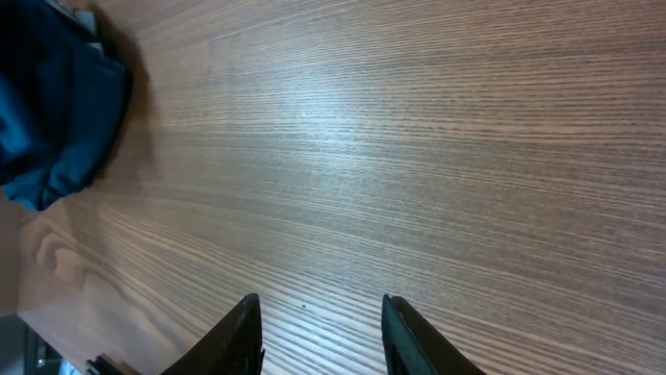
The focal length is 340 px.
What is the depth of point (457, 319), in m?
0.231
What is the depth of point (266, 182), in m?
0.326
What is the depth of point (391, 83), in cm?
25.7
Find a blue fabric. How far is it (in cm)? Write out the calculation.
Position in the image: (66, 83)
Edge pixels: (65, 21), (65, 195)
Apparent span = 195 - 21 = 174 px
Physical span ≈ 23.2 cm
Depth = focal length × physical span / apparent span = 340 × 23.2 / 174 = 45.3 cm
